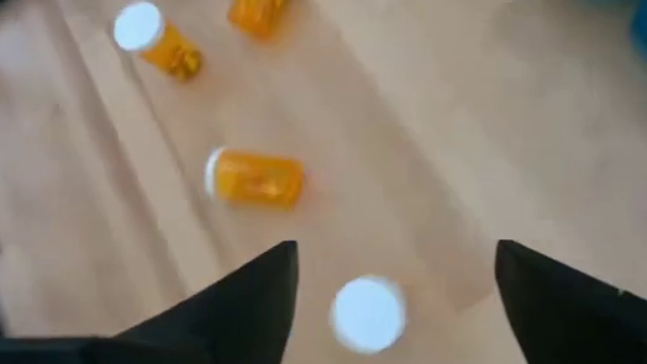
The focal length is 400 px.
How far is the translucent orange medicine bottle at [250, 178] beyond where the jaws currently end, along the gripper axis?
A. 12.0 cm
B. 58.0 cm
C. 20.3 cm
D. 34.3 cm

C.

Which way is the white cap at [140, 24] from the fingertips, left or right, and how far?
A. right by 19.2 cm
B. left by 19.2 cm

B.

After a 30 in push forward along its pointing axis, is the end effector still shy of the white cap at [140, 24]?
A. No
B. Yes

A.

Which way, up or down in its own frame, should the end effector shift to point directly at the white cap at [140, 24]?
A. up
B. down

A.

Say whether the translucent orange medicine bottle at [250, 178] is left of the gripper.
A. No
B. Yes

B.

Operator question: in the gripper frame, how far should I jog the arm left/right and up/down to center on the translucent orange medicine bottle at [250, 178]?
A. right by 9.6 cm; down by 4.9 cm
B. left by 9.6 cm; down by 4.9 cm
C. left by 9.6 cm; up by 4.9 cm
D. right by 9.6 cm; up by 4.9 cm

B.

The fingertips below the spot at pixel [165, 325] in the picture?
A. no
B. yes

A.

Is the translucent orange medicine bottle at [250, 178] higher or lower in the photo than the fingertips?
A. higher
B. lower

A.

